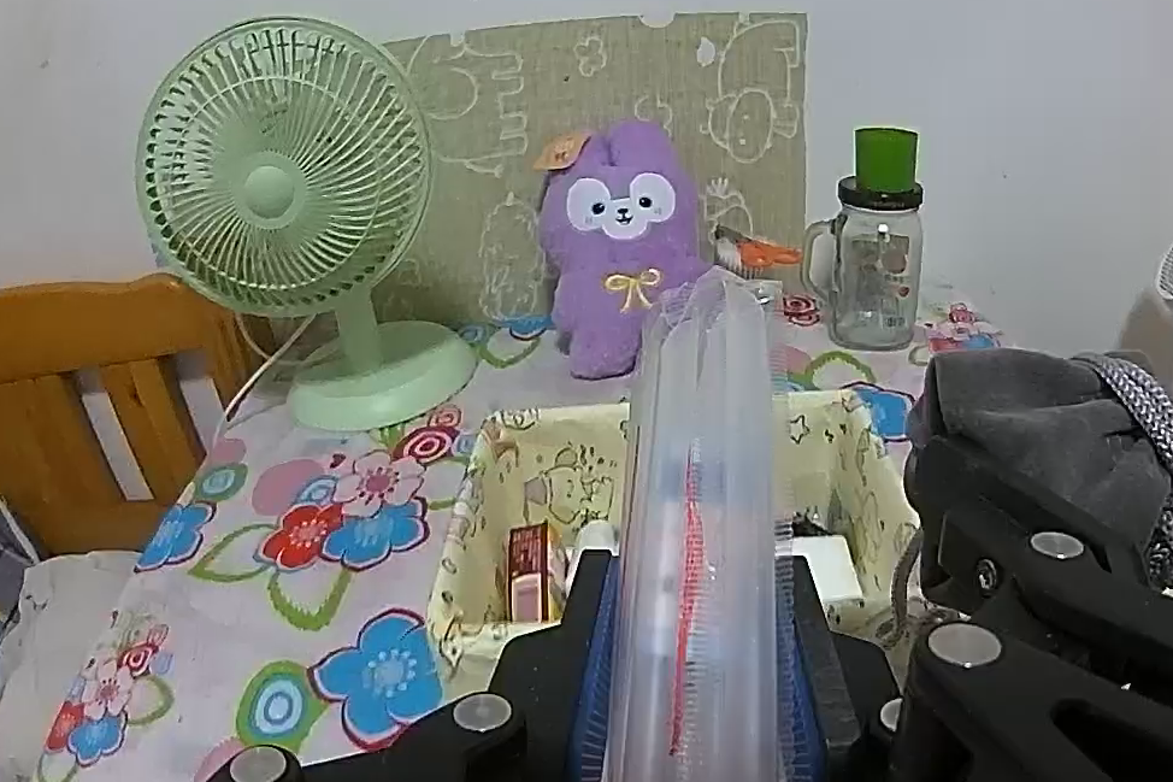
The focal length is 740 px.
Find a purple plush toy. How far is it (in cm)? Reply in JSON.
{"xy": [619, 251], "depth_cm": 58.8}
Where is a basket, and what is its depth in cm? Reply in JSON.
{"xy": [485, 503], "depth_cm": 33.2}
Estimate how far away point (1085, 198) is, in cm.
74.5
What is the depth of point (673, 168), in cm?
63.0
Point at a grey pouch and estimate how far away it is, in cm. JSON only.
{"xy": [1039, 430], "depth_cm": 11.5}
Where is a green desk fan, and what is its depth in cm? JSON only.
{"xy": [293, 212], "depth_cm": 42.3}
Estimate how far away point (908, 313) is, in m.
0.61
